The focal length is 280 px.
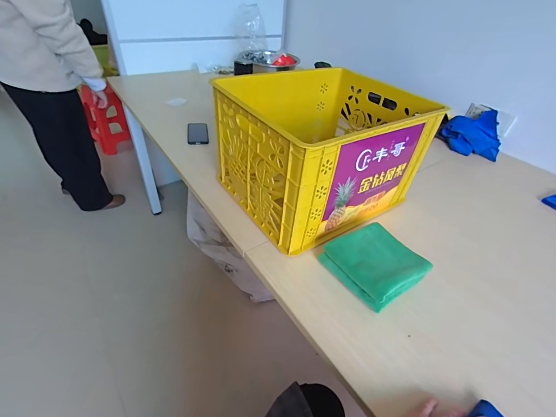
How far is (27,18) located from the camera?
48.24 inches

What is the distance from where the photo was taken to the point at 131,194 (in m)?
2.095

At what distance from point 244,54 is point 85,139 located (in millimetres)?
1158

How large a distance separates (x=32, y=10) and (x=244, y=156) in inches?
52.17

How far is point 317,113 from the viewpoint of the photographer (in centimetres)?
103.2

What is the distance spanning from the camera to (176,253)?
222.3 centimetres

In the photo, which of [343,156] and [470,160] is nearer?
[343,156]

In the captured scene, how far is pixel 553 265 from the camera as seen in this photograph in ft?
2.719

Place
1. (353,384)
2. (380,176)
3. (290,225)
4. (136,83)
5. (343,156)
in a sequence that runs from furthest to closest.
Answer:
(136,83), (380,176), (290,225), (343,156), (353,384)

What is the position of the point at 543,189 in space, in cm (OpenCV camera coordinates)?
(97.6, -7.1, 103.4)

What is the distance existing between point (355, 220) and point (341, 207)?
14.4 cm

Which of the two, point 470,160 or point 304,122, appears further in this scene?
point 470,160

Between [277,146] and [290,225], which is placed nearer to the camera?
[277,146]

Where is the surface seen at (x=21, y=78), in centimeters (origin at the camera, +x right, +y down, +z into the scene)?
(-127.6, -64.7, 140.0)

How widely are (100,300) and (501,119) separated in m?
2.716

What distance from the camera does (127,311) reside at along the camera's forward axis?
2.120 m

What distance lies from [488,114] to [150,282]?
2.377m

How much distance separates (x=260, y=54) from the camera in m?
1.870

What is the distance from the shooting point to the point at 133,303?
6.984 feet

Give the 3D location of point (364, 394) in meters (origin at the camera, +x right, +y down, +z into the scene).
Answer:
(0.139, 0.301, 0.455)

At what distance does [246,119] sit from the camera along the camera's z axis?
0.618 m

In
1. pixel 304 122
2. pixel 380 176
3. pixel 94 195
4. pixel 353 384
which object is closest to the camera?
pixel 353 384

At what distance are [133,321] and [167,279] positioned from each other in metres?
0.385
